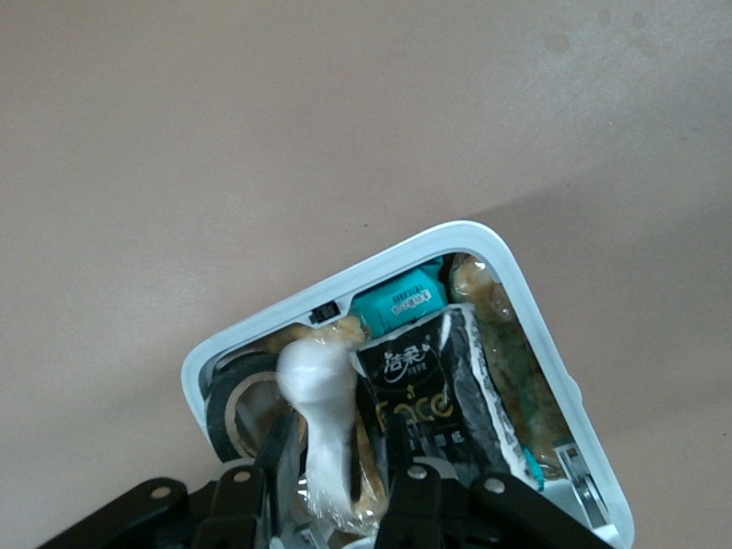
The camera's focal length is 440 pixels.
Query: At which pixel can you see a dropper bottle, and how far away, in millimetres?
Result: No dropper bottle in view, so I can't say.
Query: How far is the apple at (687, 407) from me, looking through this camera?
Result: I can't see the apple here.
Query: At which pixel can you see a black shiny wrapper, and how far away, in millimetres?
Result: (429, 395), 164 millimetres
